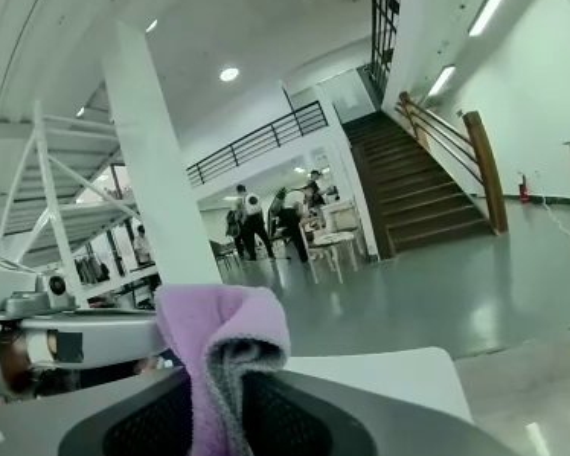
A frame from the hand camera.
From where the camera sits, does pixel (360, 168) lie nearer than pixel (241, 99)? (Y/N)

Y.

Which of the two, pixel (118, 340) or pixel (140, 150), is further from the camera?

Pixel (140, 150).

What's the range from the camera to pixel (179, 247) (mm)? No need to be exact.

1097 mm.

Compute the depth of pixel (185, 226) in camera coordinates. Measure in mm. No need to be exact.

1143 mm.

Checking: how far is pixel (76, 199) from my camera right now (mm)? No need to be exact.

1563 mm.

